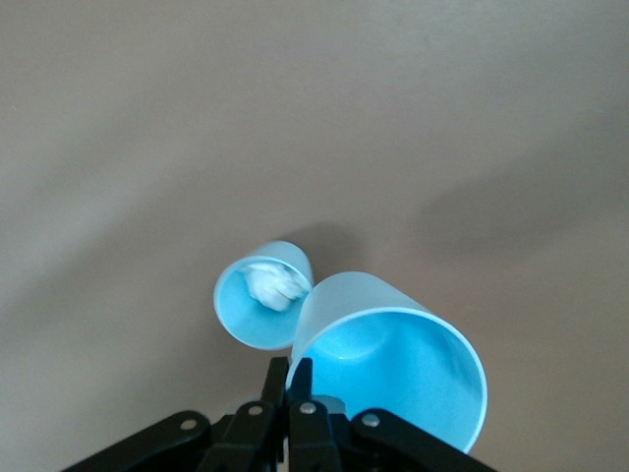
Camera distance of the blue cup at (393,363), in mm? 214mm
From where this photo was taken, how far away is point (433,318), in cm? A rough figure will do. 14cm
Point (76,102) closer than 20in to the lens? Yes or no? yes
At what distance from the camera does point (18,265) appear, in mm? 383mm
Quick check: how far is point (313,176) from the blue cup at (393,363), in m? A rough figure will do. 0.18m
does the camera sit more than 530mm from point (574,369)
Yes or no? no
